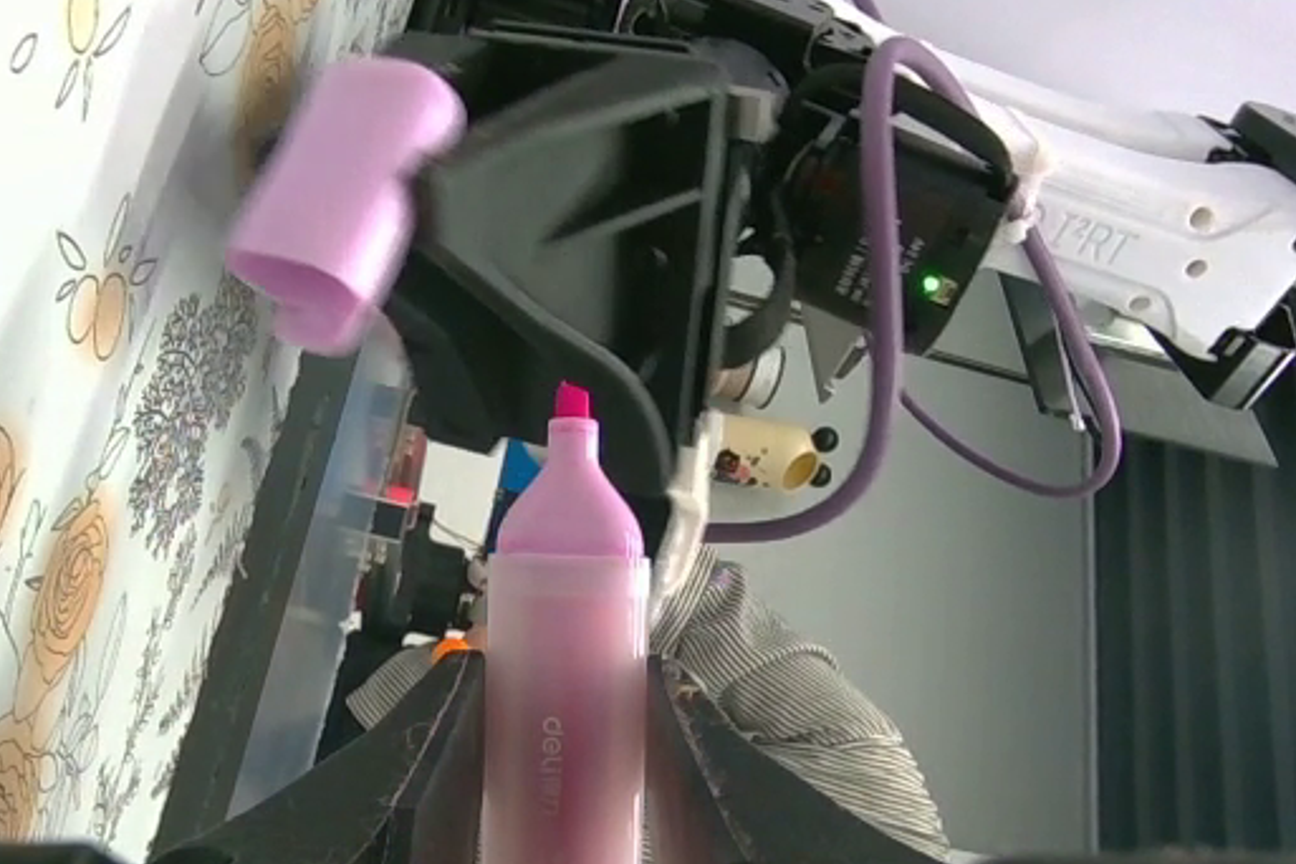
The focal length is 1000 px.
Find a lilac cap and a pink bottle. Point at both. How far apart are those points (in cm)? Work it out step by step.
Lilac cap: at (322, 233), depth ≈ 14.2 cm
Pink bottle: at (569, 574), depth ≈ 13.8 cm
Offset across the image ≈ 6.0 cm
Depth offset = 14.2 - 13.8 = 0.4 cm
Straight-line distance = √(offset across the image² + depth offset²) = √(6.0² + 0.4²) = 6.0 cm
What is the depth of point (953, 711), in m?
2.801
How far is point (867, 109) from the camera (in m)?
0.275
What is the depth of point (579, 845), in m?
0.136
